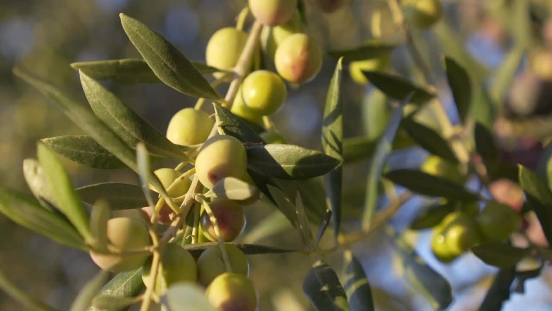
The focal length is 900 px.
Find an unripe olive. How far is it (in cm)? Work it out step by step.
Location: (123, 242)
Edge pixels: (110, 270), (137, 220)
Size in pixels = √((137 - 110)² + (270 - 220)²) = 57 px
Physical size ≈ 1.6 cm
Depth = focal length × physical size / size in pixels = 900 × 1.6 / 57 = 25.3 cm
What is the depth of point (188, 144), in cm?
30.7
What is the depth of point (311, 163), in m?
0.290
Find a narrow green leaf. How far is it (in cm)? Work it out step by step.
Location: (333, 143)
Edge pixels: (335, 236), (340, 58)
Size in pixels = √((340 - 335)² + (236 - 58)²) = 178 px
Physical size ≈ 6.3 cm
Depth = focal length × physical size / size in pixels = 900 × 6.3 / 178 = 31.9 cm
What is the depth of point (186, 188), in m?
0.296
